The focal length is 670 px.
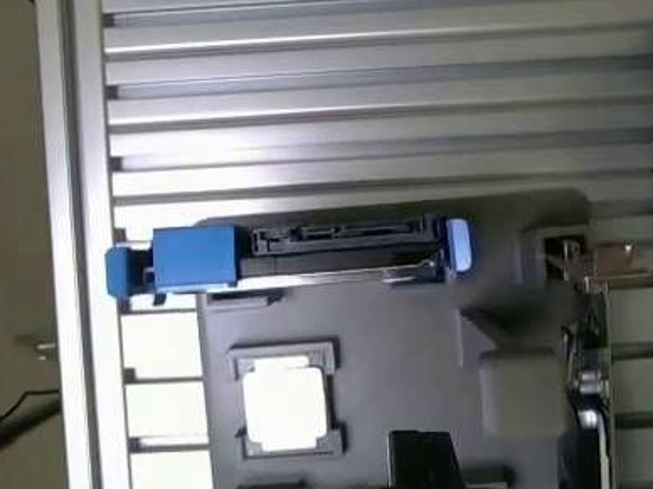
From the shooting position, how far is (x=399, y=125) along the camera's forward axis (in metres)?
0.36

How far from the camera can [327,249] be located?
0.699ft

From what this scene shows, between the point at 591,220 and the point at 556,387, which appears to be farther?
the point at 591,220

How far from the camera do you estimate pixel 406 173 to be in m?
0.36

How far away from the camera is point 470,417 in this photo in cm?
35.3

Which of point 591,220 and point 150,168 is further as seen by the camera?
point 150,168

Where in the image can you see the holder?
(504, 338)

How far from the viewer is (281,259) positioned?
214 mm

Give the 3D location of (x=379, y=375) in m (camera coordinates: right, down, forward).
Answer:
(0.029, 0.072, 0.358)

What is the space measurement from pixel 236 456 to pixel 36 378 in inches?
41.31

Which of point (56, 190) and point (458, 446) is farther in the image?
point (56, 190)

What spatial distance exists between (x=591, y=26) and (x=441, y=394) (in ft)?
0.71

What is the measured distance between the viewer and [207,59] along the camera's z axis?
37.5 cm

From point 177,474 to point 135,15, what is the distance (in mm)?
261

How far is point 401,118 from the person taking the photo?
36.5 centimetres

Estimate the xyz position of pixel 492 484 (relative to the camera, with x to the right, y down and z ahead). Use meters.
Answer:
(0.085, 0.124, 0.333)

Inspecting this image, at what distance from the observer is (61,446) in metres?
1.25
